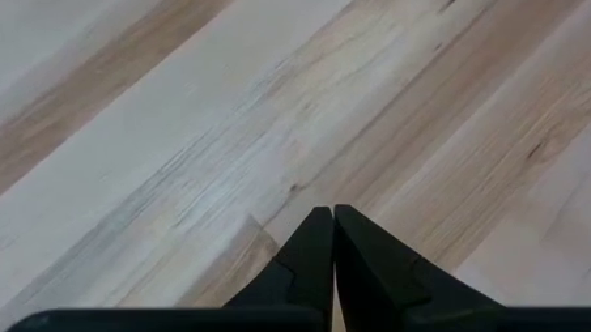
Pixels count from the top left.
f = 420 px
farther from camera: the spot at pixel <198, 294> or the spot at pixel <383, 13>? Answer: The spot at pixel <383, 13>.
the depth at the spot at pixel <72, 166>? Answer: 20.7 centimetres.
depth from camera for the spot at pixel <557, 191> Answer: 20.7 centimetres.
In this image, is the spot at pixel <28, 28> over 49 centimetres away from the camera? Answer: No.
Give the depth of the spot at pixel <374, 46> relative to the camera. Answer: 22.4 centimetres.
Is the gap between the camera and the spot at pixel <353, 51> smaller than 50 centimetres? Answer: Yes.
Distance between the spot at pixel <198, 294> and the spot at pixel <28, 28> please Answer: 16.9 centimetres.
